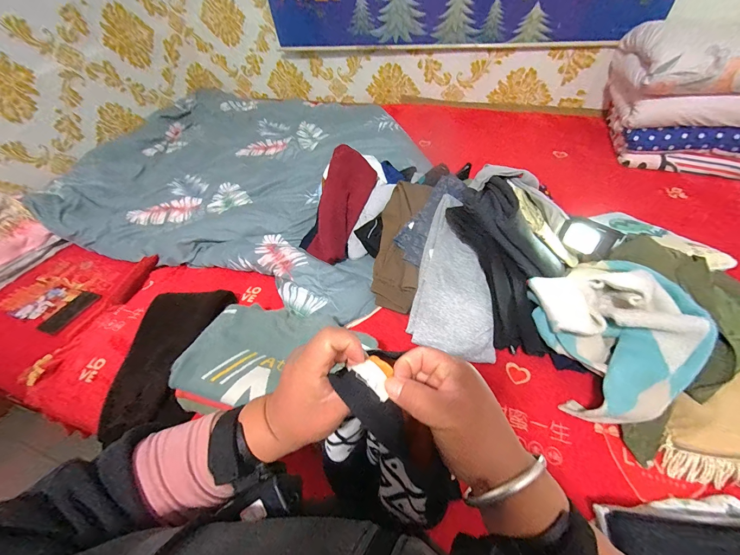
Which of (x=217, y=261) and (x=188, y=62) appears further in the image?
(x=188, y=62)

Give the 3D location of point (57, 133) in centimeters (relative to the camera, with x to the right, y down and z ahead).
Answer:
(-140.6, -64.7, 140.8)

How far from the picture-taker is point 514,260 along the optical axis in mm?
773

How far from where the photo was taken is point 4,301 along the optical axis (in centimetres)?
103.2

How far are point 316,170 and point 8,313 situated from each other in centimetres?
116.2

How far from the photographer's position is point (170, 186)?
1379mm

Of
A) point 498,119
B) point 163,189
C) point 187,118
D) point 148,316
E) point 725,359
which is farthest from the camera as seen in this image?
point 187,118

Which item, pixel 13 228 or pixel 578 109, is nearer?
pixel 13 228

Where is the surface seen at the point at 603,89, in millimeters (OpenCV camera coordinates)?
(1102, -887, 1478)

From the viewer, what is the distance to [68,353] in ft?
2.90

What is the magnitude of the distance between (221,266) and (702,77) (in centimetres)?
168.0

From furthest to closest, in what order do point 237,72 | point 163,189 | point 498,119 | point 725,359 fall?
point 237,72 > point 498,119 > point 163,189 > point 725,359

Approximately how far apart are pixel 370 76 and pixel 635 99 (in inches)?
49.43

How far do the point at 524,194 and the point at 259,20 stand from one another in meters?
1.89

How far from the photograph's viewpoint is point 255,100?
6.792 ft

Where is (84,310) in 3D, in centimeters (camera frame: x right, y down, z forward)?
(-91.7, 10.7, 100.5)

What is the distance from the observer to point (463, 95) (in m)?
1.73

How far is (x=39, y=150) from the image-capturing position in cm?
136.9

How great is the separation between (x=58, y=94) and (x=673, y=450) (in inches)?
96.13

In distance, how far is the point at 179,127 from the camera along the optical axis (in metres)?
1.74

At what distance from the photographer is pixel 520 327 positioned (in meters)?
0.74

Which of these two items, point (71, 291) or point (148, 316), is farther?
point (71, 291)

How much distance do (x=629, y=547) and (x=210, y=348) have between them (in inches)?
33.40
